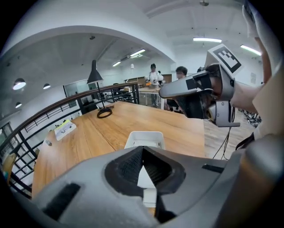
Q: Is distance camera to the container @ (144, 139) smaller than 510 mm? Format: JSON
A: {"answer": true}
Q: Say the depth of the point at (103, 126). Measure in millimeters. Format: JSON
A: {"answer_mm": 408}
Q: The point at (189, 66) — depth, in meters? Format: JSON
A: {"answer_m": 3.048}
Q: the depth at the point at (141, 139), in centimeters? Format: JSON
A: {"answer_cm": 27.1}
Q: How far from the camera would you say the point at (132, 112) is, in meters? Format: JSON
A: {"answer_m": 0.562}
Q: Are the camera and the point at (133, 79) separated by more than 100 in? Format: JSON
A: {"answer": true}
